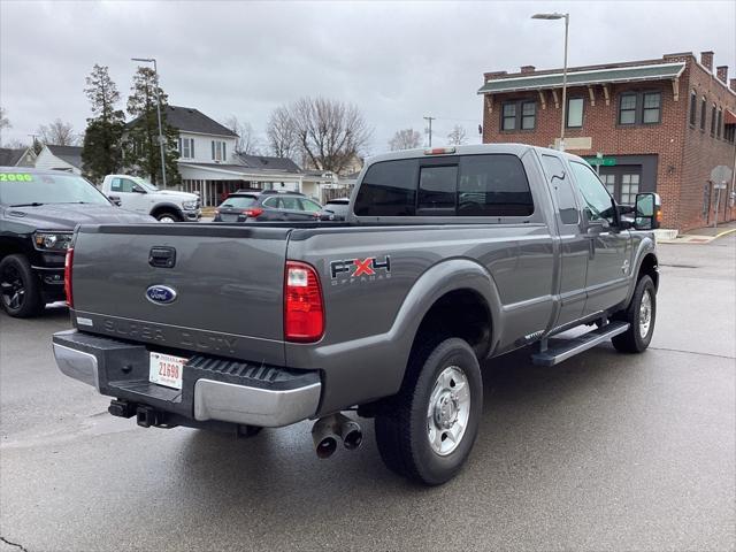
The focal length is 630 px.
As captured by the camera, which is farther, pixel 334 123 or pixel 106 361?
pixel 334 123

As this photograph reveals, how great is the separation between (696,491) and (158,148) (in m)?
43.9

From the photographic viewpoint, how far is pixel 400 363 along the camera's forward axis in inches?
123

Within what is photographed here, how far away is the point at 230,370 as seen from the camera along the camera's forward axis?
2.81 metres

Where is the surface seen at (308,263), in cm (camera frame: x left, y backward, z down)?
(25, -266, -5)

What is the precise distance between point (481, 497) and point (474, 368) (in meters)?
0.72

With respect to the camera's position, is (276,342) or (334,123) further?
(334,123)

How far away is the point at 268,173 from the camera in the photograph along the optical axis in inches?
2046

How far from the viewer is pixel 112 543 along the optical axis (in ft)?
9.78

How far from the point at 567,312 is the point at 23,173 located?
7.61 m

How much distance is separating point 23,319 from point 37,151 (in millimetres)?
80970

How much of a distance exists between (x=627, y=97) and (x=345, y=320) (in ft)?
91.9

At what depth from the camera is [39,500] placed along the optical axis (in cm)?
339

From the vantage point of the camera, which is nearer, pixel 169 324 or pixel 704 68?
pixel 169 324

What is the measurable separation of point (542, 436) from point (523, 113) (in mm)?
27607

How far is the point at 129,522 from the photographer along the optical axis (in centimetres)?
317

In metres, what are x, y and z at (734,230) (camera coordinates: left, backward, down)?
(-18.07, -31.03, -2.24)

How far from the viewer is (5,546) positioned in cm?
296

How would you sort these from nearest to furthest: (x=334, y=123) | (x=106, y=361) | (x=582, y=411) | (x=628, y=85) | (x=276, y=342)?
(x=276, y=342), (x=106, y=361), (x=582, y=411), (x=628, y=85), (x=334, y=123)

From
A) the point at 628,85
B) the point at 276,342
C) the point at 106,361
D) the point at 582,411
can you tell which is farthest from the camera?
the point at 628,85

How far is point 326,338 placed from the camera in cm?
274

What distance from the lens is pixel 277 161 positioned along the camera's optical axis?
66.8 m

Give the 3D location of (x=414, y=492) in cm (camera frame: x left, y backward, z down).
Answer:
(-26, -350, 121)
